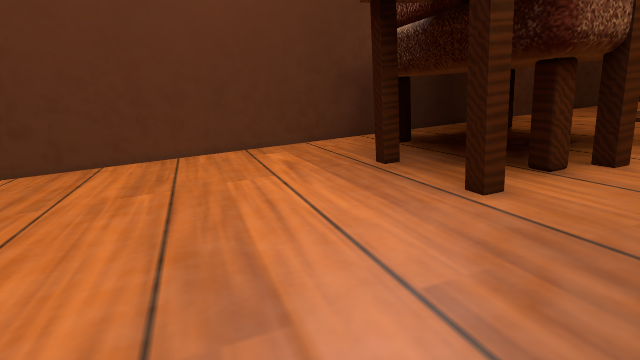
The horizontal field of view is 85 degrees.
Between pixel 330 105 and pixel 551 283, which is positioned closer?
pixel 551 283

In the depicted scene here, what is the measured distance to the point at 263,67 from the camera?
141.2cm

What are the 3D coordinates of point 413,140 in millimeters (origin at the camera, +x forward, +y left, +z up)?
(1362, -361, 153)

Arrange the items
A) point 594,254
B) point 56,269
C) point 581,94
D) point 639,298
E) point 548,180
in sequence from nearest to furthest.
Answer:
1. point 639,298
2. point 594,254
3. point 56,269
4. point 548,180
5. point 581,94

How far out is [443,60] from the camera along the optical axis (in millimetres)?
959

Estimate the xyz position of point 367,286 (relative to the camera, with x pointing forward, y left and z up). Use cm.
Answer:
(38.5, -5.2, -11.6)

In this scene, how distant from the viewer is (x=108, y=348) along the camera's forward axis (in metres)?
0.32

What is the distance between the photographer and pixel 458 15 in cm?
88.2

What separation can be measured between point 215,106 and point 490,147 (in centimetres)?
105.8

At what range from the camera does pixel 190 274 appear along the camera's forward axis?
0.44 meters

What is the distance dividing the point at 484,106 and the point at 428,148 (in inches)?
21.93

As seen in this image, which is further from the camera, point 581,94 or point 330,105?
point 581,94

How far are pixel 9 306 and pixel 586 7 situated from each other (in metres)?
1.00

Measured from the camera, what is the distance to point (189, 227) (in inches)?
23.95

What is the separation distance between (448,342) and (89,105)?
1.37 meters

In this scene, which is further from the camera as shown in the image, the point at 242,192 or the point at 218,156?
the point at 218,156

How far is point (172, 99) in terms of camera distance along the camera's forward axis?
132.2 cm

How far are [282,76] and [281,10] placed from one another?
250 mm

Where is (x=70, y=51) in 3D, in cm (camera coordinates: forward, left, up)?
(118.7, 84.0, 43.2)

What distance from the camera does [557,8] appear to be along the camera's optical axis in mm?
657

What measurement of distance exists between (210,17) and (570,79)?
1.16m

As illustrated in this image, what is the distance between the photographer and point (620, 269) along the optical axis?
380 millimetres

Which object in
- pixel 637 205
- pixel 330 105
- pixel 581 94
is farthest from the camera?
pixel 581 94
